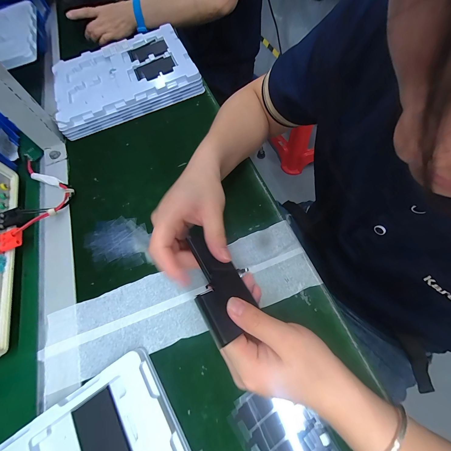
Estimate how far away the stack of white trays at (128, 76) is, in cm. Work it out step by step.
Opposite edges: (54, 117), (196, 66)
Real size: about 31.3 cm
Size in pixels = sqrt((196 - 54)^2 + (117 - 66)^2) = 151 px
Focal length: about 220 px
Distance from the camera = focal length * real size / size in pixels = 220 * 31.3 / 151 = 45.6 cm
